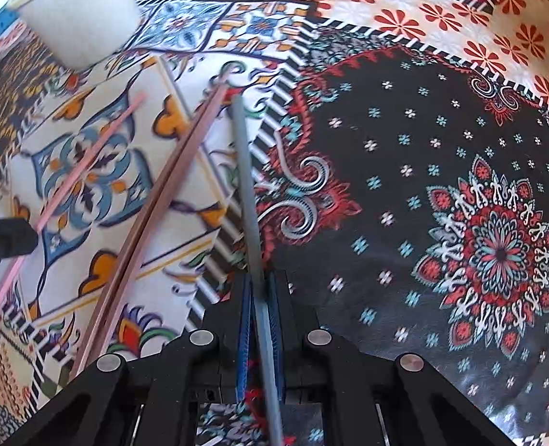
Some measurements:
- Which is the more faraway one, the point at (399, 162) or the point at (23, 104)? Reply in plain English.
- The point at (23, 104) is further away.
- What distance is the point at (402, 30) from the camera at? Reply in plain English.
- The point at (402, 30) sits about 6.6 inches away.
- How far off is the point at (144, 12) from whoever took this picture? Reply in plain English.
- 7.6 inches from the camera.
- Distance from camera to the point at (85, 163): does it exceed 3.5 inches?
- Yes.
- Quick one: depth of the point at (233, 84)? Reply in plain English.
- It's roughly 6.3 inches from the lens.
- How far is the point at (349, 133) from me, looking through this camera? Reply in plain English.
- 5.7 inches or so.
